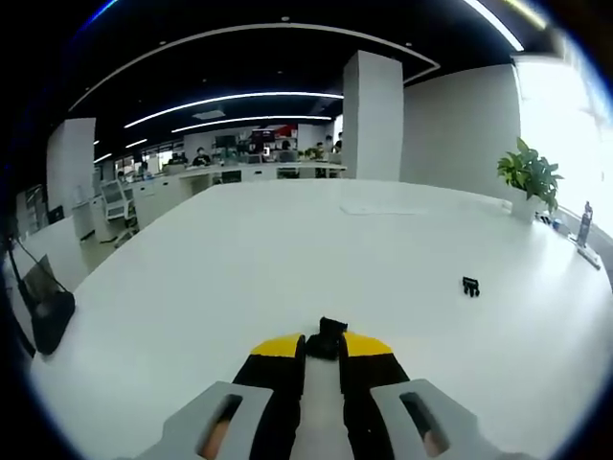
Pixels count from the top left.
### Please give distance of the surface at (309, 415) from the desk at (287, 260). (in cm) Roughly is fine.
The distance is about 16 centimetres.

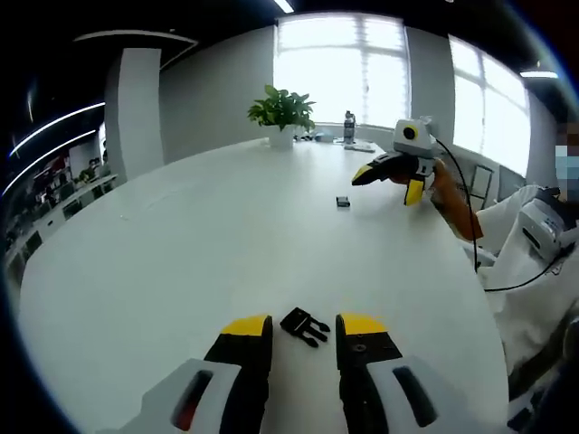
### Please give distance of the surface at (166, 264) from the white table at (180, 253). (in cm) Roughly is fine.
The distance is about 2 centimetres.

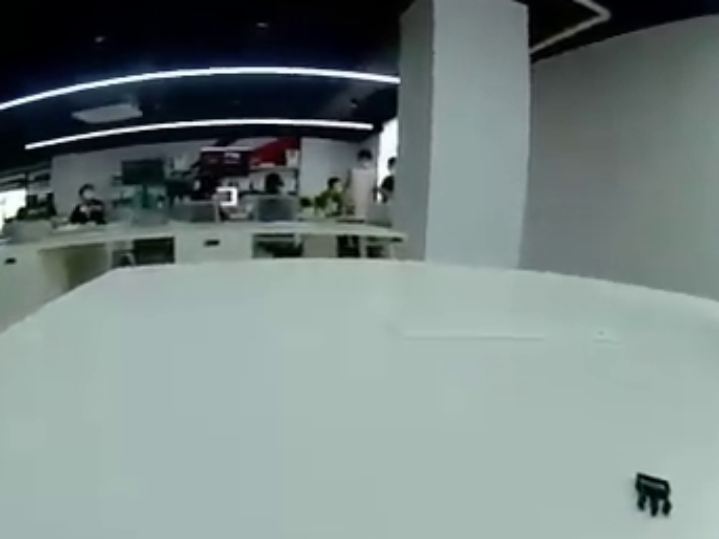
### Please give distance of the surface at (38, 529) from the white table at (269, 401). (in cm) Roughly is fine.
The distance is about 15 centimetres.

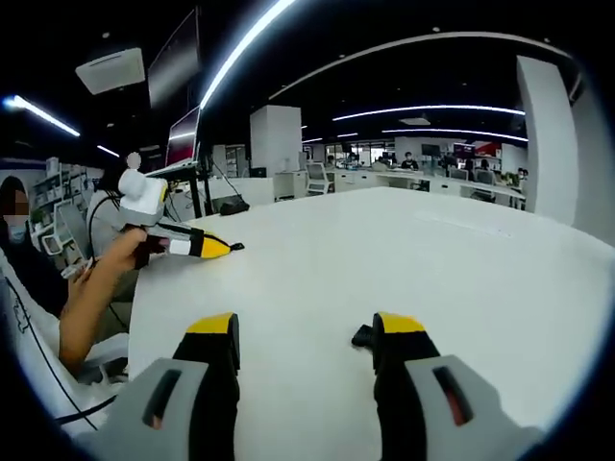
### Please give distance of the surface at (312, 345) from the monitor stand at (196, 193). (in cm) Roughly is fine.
The distance is about 99 centimetres.

